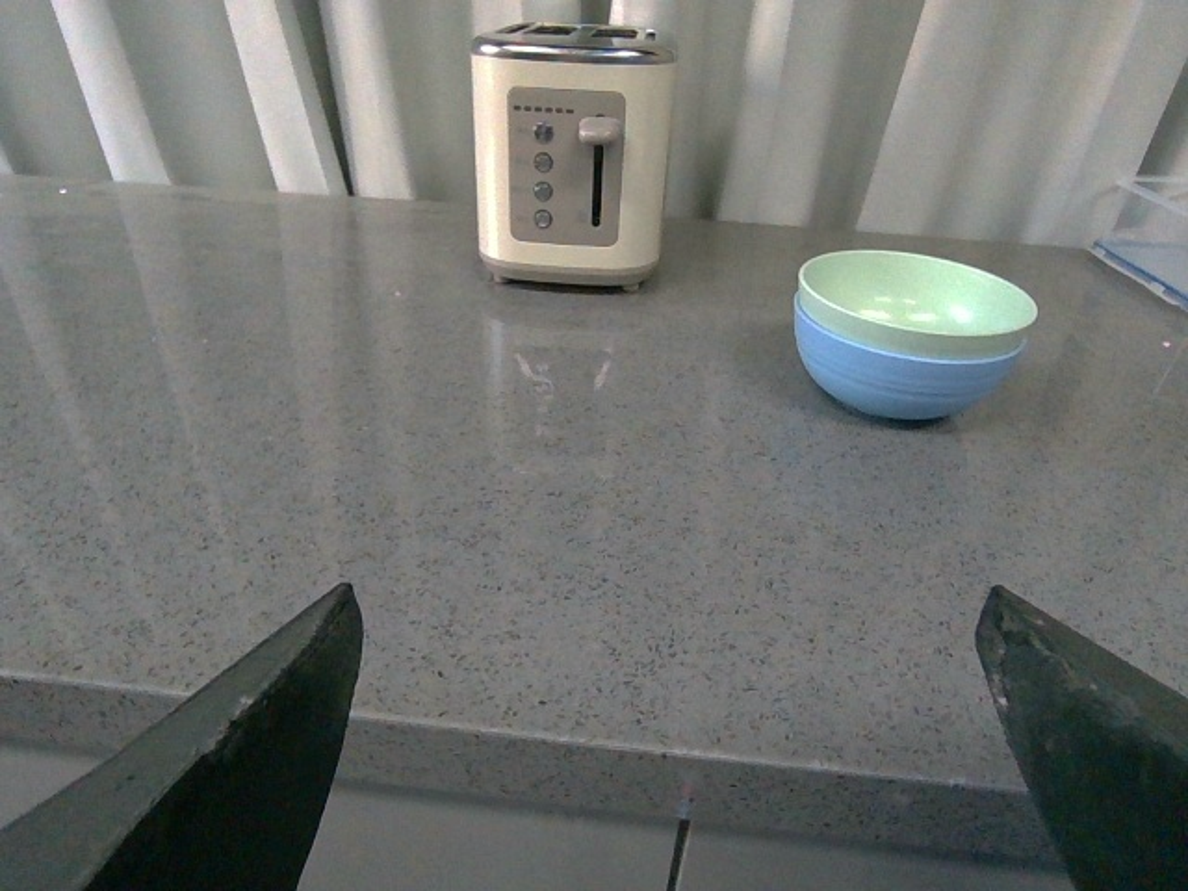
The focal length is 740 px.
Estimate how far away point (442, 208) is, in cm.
81.5
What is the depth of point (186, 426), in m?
0.418
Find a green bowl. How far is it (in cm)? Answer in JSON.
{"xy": [914, 305], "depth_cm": 49.9}
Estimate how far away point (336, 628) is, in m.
0.091
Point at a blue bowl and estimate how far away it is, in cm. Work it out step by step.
Location: (877, 381)
Endpoints: (798, 349), (993, 388)
Size in pixels = √((993 − 798)² + (388 − 349)²) = 199 px
Real size ≈ 11.1 cm
Depth = focal length × real size / size in pixels = 740 × 11.1 / 199 = 41.3 cm
